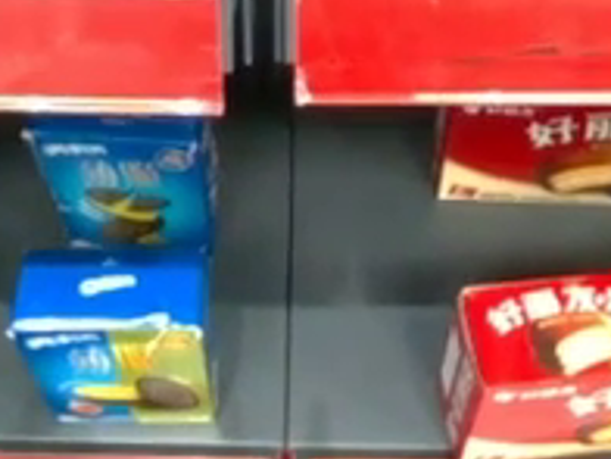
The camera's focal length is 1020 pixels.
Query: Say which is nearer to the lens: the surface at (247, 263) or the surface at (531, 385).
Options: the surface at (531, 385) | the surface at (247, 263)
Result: the surface at (531, 385)
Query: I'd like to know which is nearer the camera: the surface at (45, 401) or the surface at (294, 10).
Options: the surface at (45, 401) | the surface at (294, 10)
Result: the surface at (294, 10)
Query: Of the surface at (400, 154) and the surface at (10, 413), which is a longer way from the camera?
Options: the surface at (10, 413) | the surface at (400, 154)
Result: the surface at (400, 154)
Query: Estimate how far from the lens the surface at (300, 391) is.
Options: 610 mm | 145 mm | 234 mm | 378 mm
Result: 610 mm
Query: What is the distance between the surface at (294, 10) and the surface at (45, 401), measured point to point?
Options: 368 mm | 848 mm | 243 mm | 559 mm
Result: 368 mm
